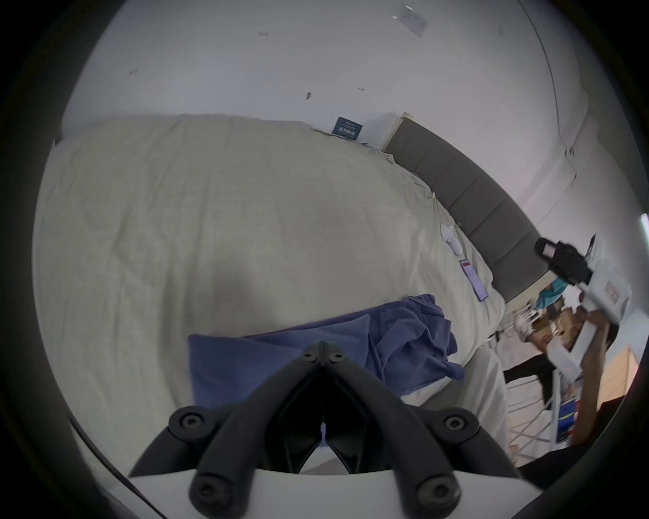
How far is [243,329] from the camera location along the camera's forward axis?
0.21 m

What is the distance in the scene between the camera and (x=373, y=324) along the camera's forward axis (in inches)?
10.74

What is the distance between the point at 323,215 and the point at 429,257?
1.057 ft

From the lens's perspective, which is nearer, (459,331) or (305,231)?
(305,231)

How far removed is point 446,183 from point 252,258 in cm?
90.2

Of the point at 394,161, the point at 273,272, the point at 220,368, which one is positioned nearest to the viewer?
the point at 220,368

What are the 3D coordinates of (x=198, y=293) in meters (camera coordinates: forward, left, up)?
(0.207, 0.161, -0.042)

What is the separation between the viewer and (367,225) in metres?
0.45

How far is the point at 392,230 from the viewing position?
1.587 ft

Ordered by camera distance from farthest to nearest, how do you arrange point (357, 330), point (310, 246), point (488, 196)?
point (488, 196)
point (310, 246)
point (357, 330)

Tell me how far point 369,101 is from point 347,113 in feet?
0.53

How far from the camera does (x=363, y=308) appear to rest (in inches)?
12.07

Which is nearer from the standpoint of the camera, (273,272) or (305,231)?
(273,272)

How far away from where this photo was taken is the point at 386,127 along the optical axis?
1048mm

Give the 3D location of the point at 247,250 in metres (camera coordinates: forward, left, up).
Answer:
(0.277, 0.118, 0.015)

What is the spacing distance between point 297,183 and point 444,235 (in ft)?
1.78

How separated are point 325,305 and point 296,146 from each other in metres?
0.57

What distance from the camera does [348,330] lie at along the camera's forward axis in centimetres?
24.5

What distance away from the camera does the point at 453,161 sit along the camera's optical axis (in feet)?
2.28

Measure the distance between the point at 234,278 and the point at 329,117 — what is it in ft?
3.59

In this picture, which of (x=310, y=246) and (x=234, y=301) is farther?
(x=310, y=246)

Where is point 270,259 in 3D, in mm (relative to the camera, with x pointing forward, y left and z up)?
(285, 84, 1)

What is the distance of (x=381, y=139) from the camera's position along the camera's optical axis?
3.666 feet
